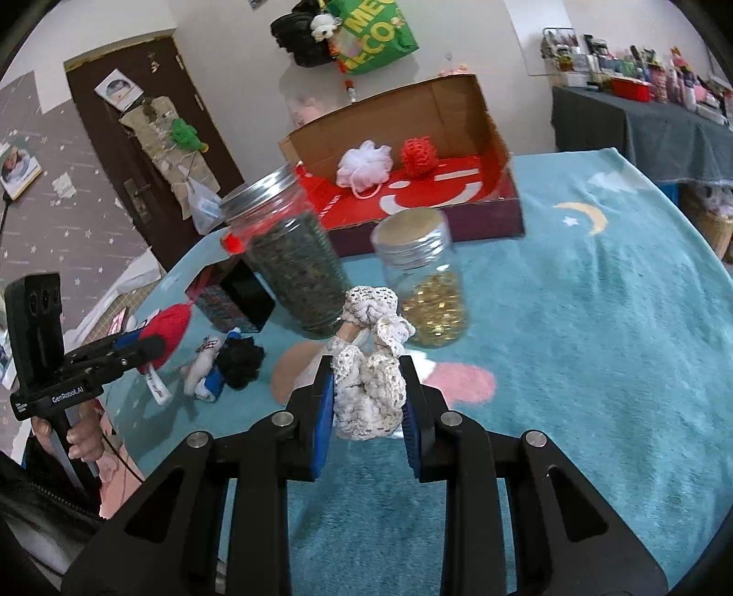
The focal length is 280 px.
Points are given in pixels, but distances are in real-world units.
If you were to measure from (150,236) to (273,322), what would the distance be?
51.52 inches

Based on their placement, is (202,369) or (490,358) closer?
(490,358)

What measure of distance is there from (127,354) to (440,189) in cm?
37.5

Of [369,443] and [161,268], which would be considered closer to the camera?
[369,443]

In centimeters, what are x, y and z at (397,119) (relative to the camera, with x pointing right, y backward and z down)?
(5.5, -39.4, -27.9)

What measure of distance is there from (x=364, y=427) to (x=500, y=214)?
192mm

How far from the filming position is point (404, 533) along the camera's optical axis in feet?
0.308

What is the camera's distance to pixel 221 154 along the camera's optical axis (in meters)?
1.475

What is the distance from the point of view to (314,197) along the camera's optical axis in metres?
0.473

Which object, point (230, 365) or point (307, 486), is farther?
point (230, 365)

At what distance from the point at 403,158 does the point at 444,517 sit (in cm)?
41.1

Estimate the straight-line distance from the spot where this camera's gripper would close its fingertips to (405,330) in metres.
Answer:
0.027

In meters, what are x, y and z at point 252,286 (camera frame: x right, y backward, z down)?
(-0.107, -0.256, -0.006)

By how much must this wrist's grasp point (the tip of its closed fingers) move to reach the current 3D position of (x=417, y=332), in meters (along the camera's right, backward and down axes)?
(0.032, -0.044, -0.012)

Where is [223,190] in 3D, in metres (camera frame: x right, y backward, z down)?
(-0.863, -1.512, -0.629)

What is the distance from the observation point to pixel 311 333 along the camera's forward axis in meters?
0.222

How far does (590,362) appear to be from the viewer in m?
0.116

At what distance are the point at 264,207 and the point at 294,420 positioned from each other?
123 mm

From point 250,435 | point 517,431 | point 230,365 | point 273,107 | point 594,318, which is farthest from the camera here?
point 273,107

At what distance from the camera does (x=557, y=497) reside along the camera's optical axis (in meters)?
0.045

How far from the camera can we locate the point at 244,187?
15.7 centimetres

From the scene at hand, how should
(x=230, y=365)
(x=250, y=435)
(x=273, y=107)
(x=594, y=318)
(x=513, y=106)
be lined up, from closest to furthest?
(x=250, y=435)
(x=594, y=318)
(x=230, y=365)
(x=513, y=106)
(x=273, y=107)

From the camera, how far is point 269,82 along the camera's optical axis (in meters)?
1.144

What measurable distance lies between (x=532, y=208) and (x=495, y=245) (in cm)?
7.6

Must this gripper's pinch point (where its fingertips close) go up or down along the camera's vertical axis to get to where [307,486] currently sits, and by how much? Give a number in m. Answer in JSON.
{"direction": "down", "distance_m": 0.071}

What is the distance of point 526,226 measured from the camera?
0.739 feet

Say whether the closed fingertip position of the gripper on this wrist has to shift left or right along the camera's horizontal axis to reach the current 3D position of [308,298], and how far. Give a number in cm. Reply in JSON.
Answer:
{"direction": "left", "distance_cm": 4.0}
